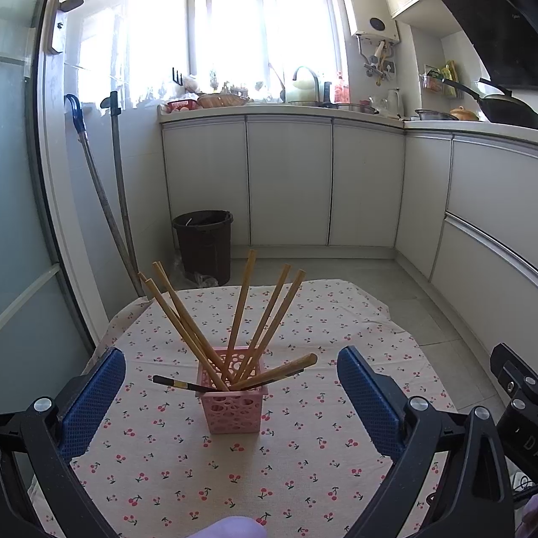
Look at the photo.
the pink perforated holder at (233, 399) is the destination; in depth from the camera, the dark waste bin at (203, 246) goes closer
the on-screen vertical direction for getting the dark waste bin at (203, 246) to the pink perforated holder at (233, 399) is down
